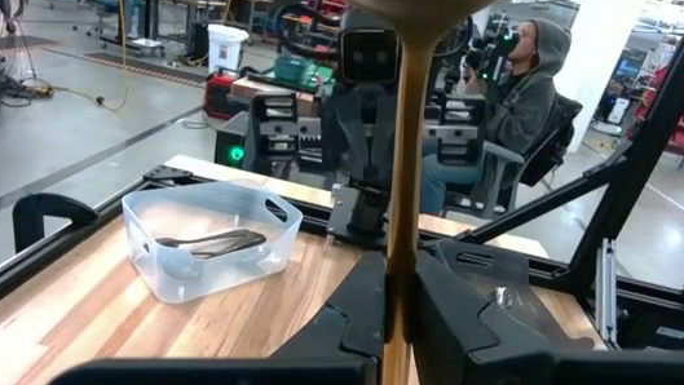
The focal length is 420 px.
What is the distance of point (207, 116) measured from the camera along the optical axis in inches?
155.64

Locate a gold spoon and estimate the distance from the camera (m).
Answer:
(407,158), 0.090 m

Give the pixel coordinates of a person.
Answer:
(523, 80)

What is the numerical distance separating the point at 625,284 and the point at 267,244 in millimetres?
617

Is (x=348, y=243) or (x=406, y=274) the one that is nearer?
(x=406, y=274)

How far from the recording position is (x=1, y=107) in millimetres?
3185

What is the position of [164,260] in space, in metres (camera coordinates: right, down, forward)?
(-0.191, 0.073, 0.456)

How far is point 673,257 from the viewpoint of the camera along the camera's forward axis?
118.12 inches

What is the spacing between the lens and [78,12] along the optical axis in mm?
5618

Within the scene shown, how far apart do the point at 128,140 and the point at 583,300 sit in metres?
3.209

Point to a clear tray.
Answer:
[210, 234]

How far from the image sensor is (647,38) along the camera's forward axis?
4.652 metres

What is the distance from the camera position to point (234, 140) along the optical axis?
86.10 inches

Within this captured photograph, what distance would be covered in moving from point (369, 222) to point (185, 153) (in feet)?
9.056

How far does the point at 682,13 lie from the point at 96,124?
5.944 meters

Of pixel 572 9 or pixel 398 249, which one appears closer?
pixel 398 249

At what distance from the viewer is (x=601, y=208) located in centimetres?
62.4

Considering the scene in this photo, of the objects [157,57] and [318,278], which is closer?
[318,278]

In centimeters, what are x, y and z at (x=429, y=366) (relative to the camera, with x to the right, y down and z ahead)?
(1.6, 3.2, 7.5)

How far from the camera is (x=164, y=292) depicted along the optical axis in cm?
47.7
